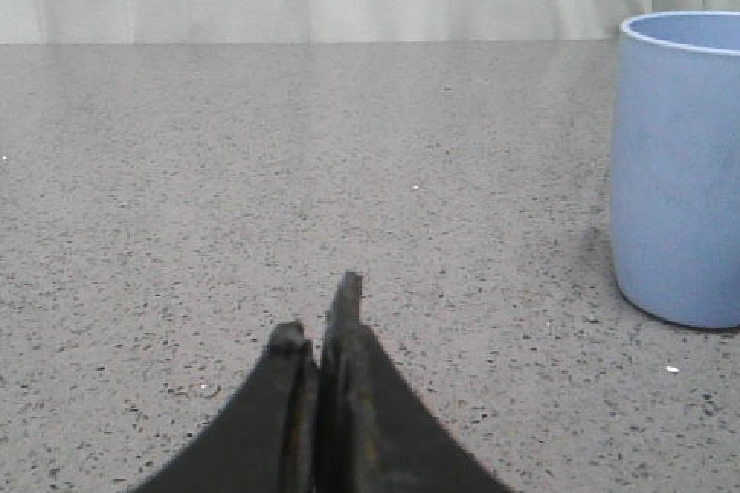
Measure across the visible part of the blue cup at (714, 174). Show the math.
True span: about 12.0 cm
Edges: (714, 12), (714, 327)
Span in the image = 327 - 12 = 315 px
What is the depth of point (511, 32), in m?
0.77
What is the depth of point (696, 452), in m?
0.22
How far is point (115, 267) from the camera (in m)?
0.33
